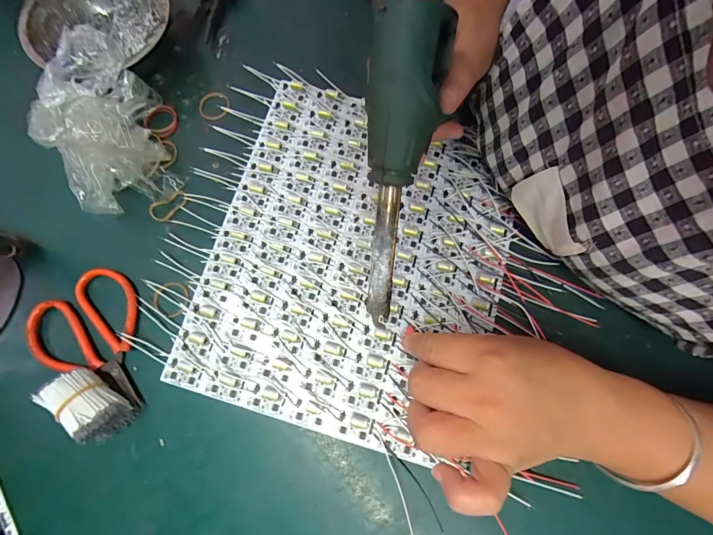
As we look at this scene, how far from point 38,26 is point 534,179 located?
0.432m

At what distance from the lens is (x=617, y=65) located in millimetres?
165

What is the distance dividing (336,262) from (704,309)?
0.230 metres

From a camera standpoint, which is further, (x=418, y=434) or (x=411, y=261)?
(x=411, y=261)

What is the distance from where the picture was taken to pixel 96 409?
22.4 cm

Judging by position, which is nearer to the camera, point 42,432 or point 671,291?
point 671,291

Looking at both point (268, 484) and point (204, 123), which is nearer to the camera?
point (268, 484)

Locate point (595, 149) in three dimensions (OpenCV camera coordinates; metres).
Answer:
(0.134, -0.066, 0.181)

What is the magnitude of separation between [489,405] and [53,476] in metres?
0.314

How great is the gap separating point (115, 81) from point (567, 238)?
1.205ft

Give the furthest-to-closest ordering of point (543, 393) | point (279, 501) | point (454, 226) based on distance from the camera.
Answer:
point (454, 226) > point (279, 501) > point (543, 393)

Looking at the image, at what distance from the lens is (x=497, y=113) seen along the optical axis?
0.225m

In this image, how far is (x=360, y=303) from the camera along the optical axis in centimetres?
26.7

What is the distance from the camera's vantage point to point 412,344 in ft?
0.721

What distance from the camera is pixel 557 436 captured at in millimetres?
179

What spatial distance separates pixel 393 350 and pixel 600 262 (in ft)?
0.494

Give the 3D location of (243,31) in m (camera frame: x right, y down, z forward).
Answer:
(-0.112, -0.234, 0.321)

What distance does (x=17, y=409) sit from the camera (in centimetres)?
25.1

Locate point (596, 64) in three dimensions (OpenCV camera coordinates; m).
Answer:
(0.130, -0.110, 0.175)

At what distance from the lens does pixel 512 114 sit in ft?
0.708

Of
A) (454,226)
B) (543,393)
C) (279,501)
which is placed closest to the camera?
(543,393)

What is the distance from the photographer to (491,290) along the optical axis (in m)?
0.268
